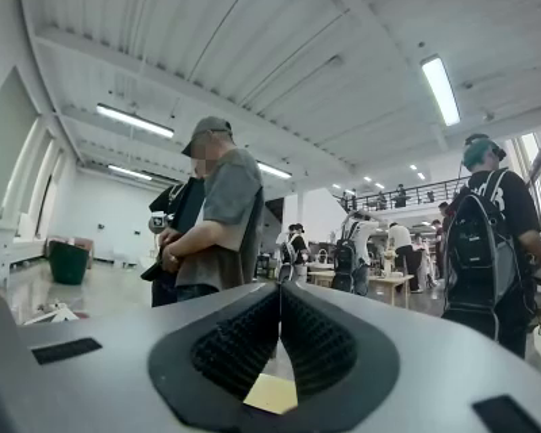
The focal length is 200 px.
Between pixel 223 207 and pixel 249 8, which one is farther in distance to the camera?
pixel 249 8

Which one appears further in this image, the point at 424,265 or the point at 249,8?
the point at 424,265

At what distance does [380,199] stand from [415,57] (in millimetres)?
2991

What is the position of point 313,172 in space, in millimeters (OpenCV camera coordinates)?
(915, -928, 4234)

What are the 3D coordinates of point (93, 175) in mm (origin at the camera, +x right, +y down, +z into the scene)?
(-4259, -816, 4008)

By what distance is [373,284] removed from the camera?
2.579m

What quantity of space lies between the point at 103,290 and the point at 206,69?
135.42 inches

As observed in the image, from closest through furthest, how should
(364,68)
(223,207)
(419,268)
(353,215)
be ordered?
(223,207) → (364,68) → (353,215) → (419,268)

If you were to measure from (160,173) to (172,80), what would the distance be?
9.592 ft

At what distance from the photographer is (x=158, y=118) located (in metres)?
3.009

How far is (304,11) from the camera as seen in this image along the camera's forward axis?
1206mm

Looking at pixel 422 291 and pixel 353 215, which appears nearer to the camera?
pixel 353 215

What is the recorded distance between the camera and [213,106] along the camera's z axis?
2.414m

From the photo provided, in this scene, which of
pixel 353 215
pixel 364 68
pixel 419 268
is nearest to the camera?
pixel 364 68

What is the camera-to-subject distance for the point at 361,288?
226.9 cm

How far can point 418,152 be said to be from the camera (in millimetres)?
3027

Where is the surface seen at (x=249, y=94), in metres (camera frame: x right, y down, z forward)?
(-0.292, -1.599, 2.375)

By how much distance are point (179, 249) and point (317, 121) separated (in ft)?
9.229

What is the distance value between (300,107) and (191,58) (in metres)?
1.557

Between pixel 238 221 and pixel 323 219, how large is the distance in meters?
3.866

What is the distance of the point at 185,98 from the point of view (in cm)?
222.5

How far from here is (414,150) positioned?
3080 millimetres

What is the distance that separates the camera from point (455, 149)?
2.515m
